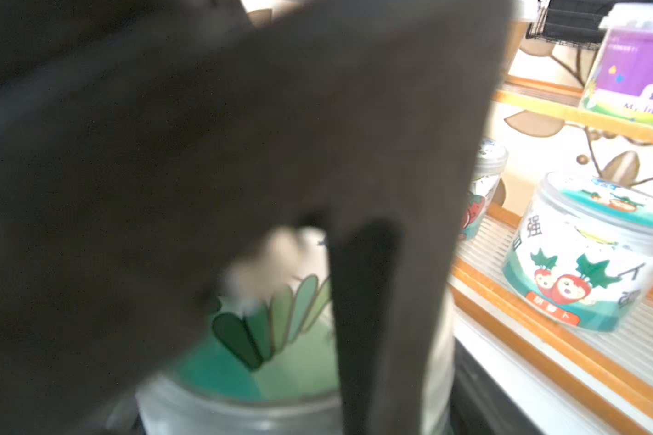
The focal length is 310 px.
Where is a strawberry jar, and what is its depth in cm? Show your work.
Location: (600, 238)
Endpoints: (561, 321), (625, 187)
Size in pixels = √((625 − 561)² + (321 − 187)²) = 148 px
True size ≈ 10.5 cm
Depth = focal length × true size ÷ size in pixels = 310 × 10.5 ÷ 148 = 22.0 cm
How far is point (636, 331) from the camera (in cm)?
23.9
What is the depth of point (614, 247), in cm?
20.1
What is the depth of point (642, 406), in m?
0.189
